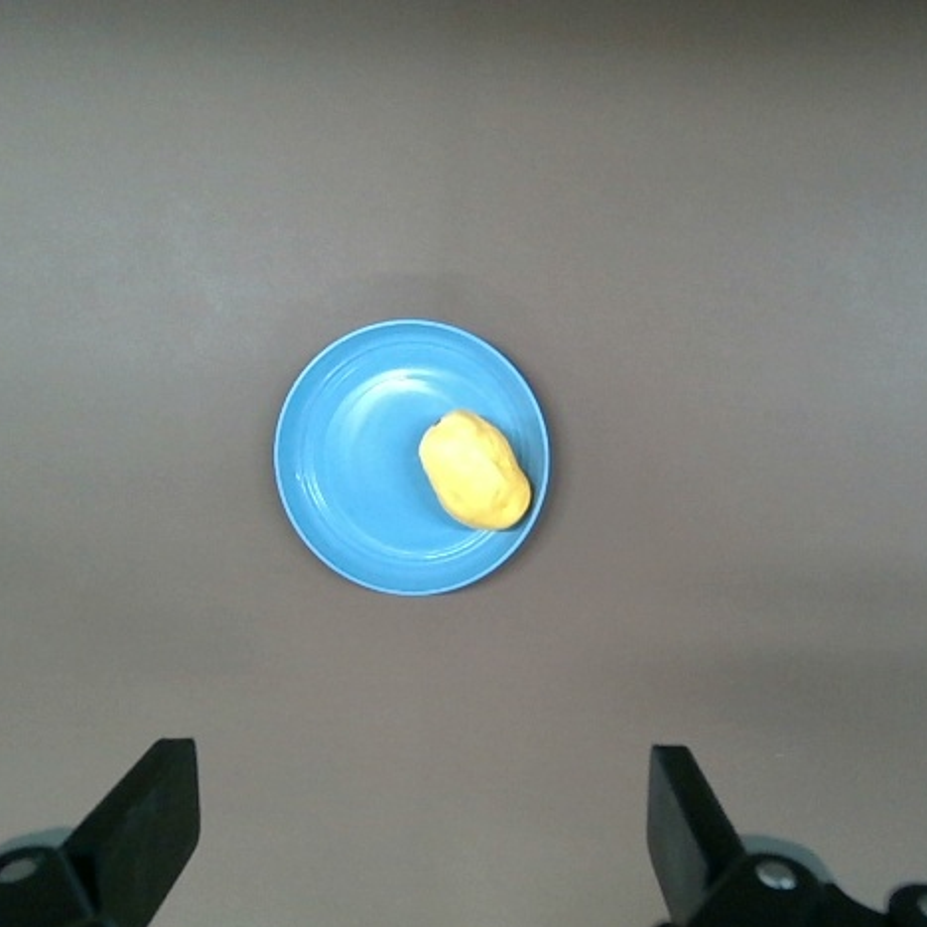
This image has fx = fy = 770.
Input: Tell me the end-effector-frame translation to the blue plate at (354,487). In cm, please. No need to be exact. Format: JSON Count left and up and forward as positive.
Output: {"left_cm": 8, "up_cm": 1, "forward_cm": 41}
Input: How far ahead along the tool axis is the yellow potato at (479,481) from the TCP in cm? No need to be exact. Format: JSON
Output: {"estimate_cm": 36}
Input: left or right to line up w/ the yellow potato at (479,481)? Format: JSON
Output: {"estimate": "right"}
